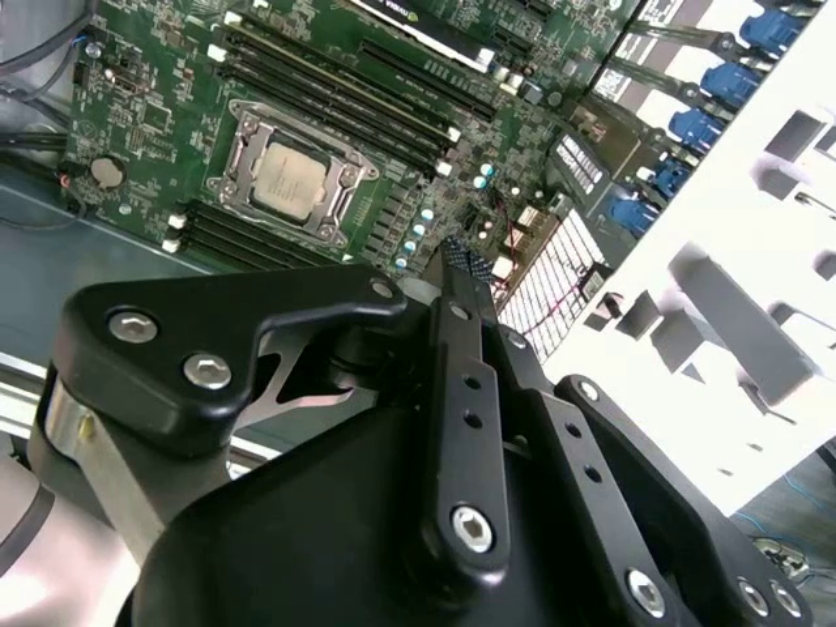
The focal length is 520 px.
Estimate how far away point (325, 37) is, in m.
0.302
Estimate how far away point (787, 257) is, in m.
0.381
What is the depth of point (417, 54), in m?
0.304
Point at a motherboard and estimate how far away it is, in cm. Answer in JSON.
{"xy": [254, 133], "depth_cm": 32.7}
